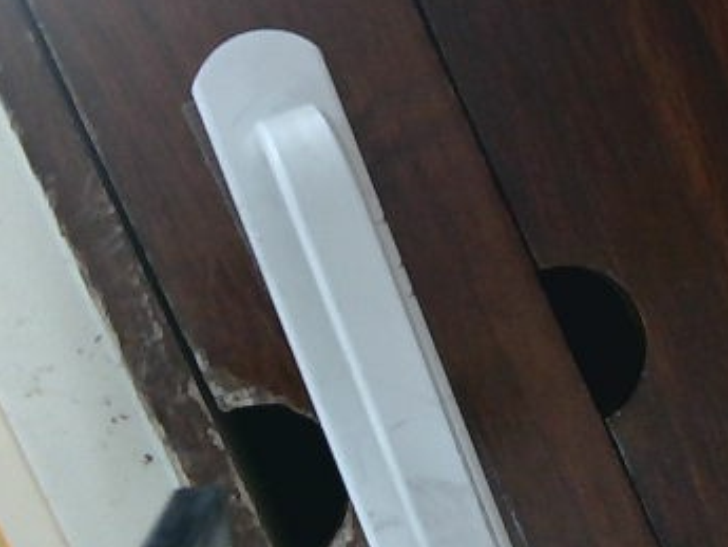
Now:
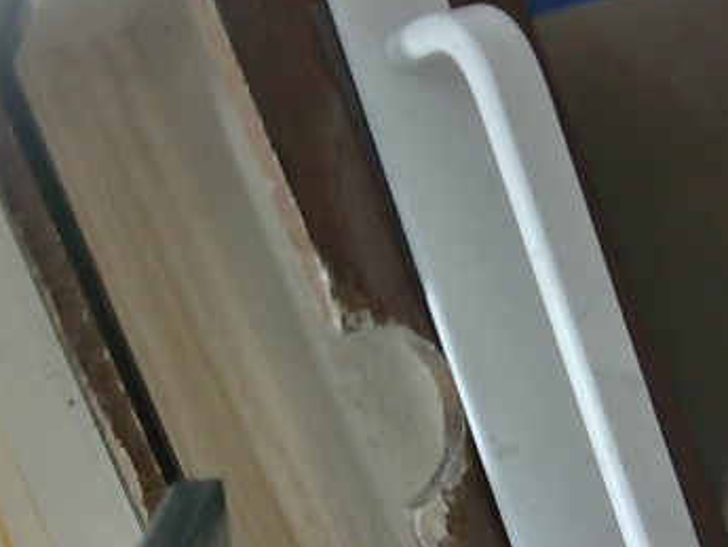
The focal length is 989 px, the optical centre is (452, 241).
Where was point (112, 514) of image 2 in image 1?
out of view
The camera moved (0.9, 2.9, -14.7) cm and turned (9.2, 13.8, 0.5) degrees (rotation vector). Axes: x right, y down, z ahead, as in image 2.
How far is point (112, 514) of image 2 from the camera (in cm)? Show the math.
Match in image 1: out of view, so can't triangulate
Estimated depth: about 33.6 cm
